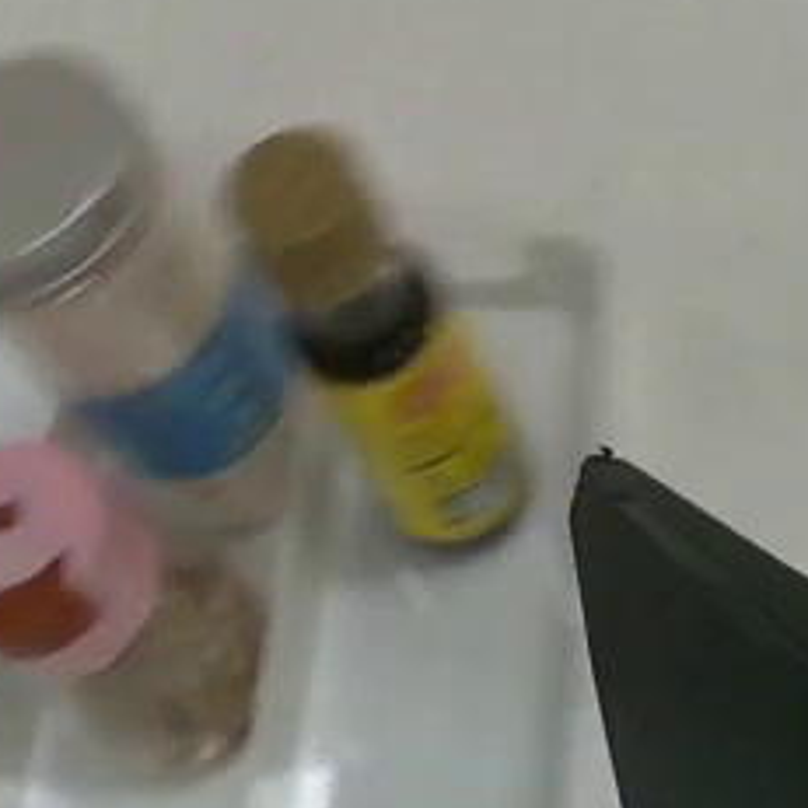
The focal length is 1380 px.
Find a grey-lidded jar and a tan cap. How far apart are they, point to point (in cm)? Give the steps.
Grey-lidded jar: pixel (40, 208), depth ≈ 28.0 cm
Tan cap: pixel (309, 222), depth ≈ 25.4 cm
Gap across the image ≈ 5.5 cm
Depth gap = 28.0 - 25.4 = 2.6 cm
Total distance = sqrt(gap across the image^2 + depth gap^2) = sqrt(5.5^2 + 2.6^2) = 6.1 cm
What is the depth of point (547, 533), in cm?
37.1
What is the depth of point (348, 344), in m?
0.278
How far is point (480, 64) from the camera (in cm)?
45.4
